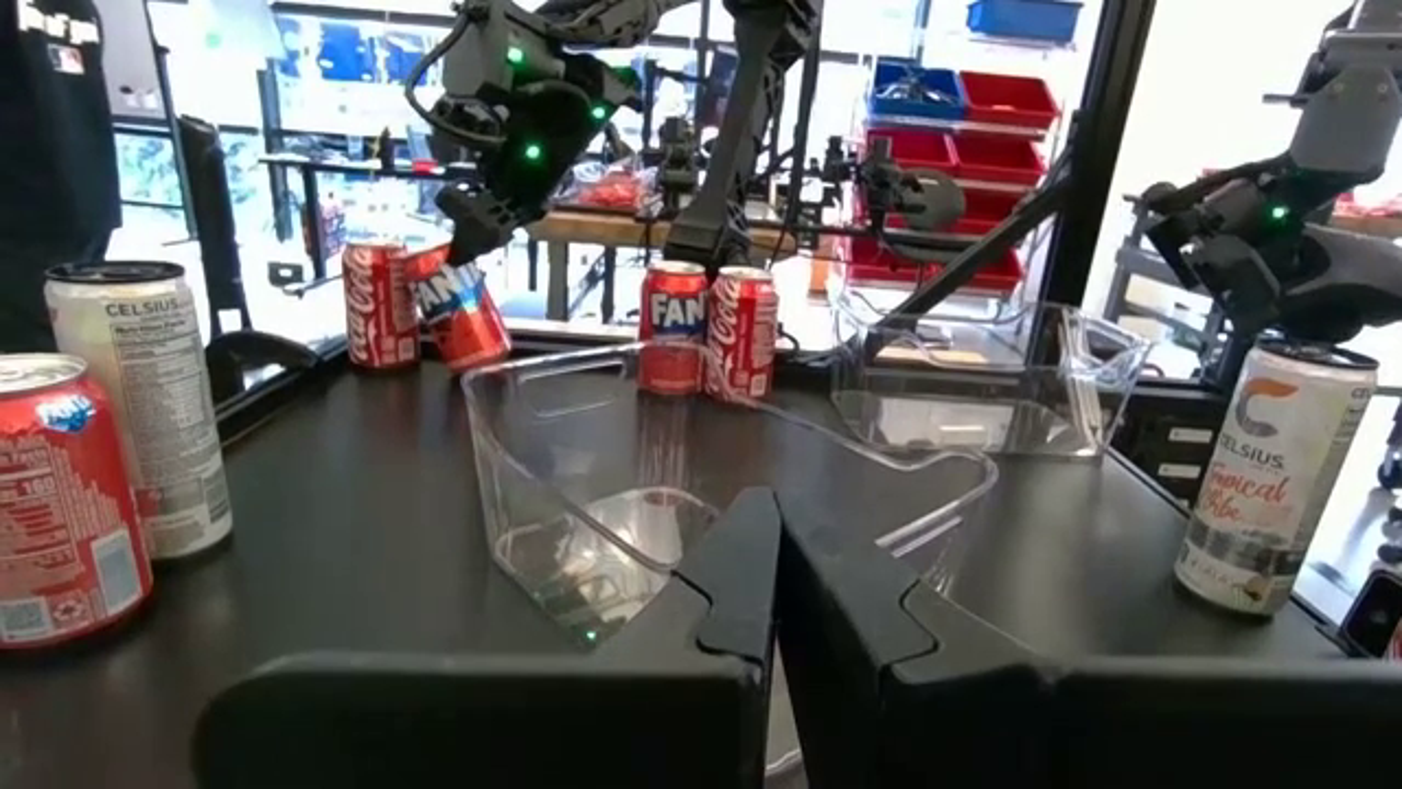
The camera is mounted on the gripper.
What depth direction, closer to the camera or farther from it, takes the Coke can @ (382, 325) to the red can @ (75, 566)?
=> Closer
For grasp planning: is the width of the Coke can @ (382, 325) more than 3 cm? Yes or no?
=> Yes
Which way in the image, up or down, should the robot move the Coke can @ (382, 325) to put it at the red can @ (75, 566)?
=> Down
